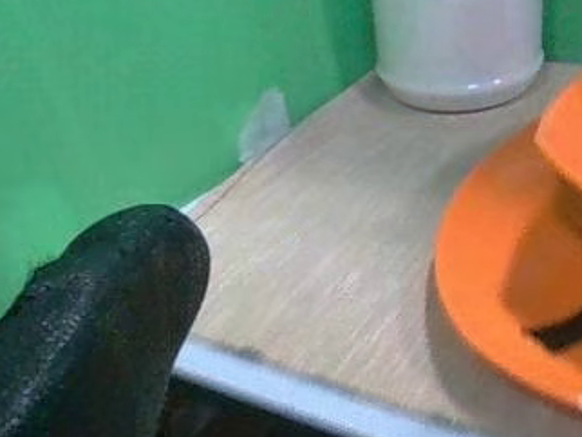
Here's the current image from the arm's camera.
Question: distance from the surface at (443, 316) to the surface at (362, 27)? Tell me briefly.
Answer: 0.240 m or so.

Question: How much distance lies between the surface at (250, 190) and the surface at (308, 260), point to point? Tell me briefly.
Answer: Estimated: 0.072 m.

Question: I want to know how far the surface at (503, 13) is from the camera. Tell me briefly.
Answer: About 0.405 m from the camera.

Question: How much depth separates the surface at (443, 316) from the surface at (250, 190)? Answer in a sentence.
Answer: The surface at (250, 190) sits 0.104 m further back.

